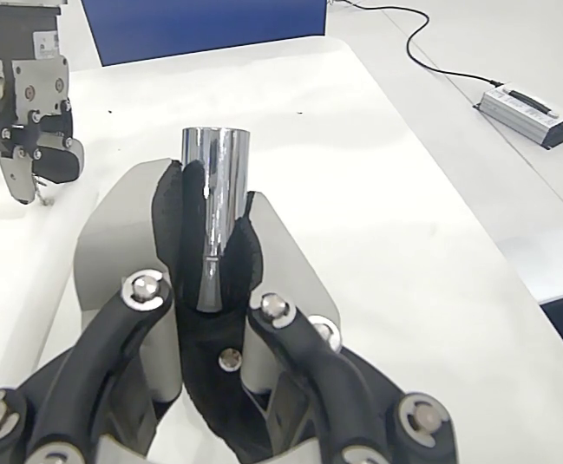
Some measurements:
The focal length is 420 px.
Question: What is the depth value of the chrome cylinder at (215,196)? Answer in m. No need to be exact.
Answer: It's 0.12 meters away.

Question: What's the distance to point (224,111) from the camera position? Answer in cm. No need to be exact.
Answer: Maybe 52 centimeters.

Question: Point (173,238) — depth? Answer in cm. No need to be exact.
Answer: About 11 centimeters from the camera.

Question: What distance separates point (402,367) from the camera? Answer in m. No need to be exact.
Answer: Point (402,367) sits about 0.31 meters away.

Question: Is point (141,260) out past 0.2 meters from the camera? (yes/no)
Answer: No.

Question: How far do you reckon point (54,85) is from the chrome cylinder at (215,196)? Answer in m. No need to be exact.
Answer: Estimated: 0.27 meters.

